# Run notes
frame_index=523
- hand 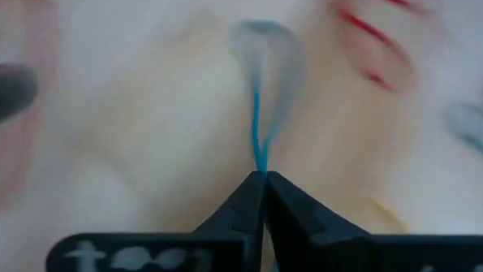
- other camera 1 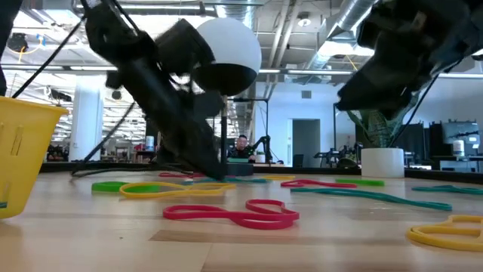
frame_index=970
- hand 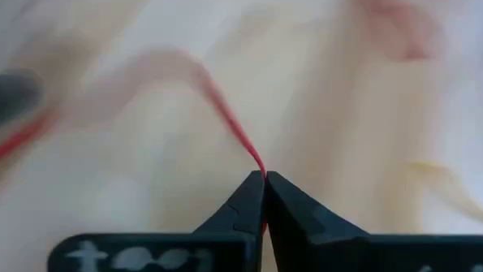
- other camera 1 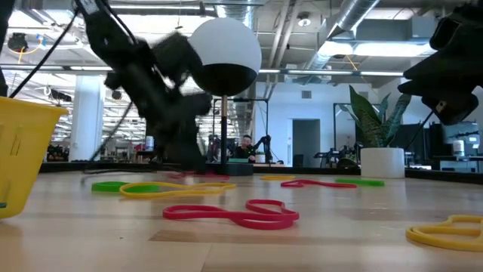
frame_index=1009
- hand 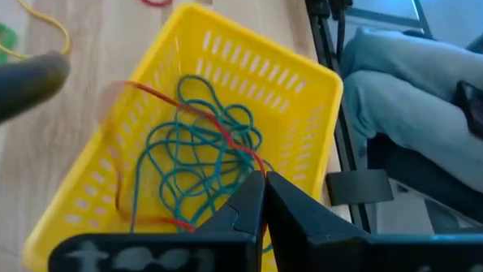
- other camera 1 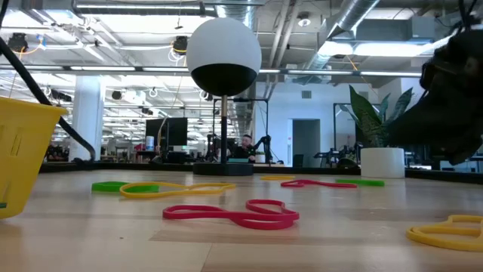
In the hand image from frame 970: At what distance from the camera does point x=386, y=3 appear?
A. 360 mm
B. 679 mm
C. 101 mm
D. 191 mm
D
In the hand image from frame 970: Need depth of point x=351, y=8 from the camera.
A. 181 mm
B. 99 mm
A
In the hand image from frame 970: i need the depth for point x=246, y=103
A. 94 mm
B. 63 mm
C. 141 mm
C
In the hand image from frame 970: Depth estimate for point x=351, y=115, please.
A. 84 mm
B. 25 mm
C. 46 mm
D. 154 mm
D
